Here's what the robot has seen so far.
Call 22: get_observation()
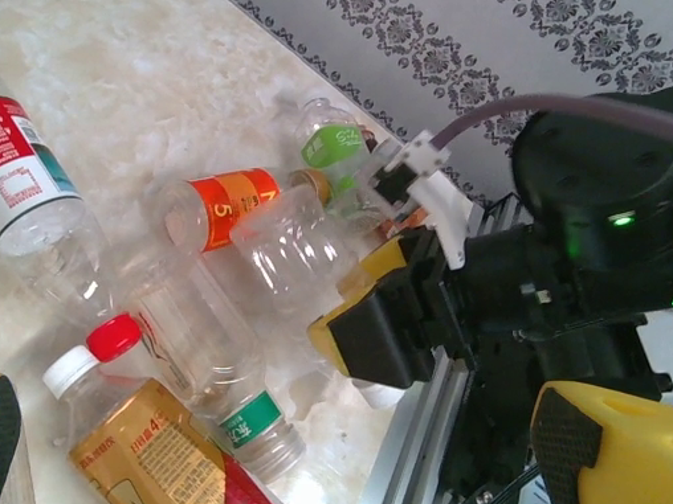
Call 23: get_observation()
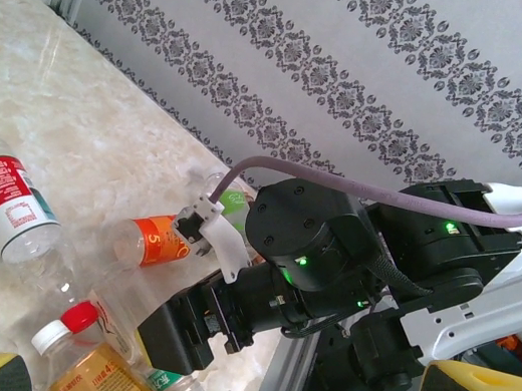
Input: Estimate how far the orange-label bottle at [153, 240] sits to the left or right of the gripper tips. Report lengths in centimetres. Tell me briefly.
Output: 8 cm to the left.
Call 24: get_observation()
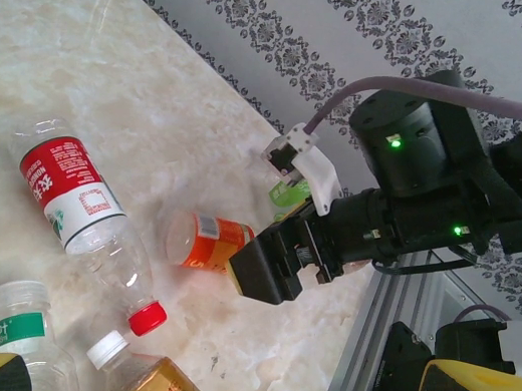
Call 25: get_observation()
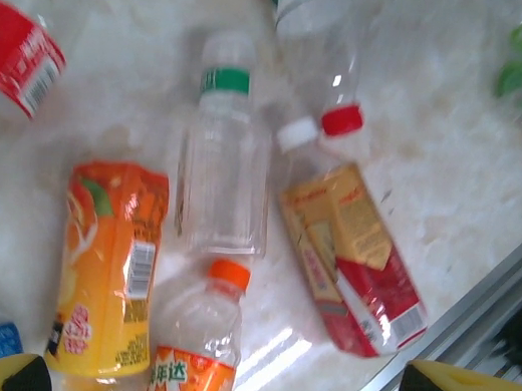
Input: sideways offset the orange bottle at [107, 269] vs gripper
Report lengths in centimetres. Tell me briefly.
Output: 7 cm to the left, roughly.
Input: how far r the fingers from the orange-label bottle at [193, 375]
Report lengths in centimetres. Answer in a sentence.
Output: I estimate 16 cm.
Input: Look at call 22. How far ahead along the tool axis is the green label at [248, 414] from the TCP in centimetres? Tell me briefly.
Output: 17 cm.
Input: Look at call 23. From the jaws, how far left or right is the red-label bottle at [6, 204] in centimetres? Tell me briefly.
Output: About 21 cm to the left.
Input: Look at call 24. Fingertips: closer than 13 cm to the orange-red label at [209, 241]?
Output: no
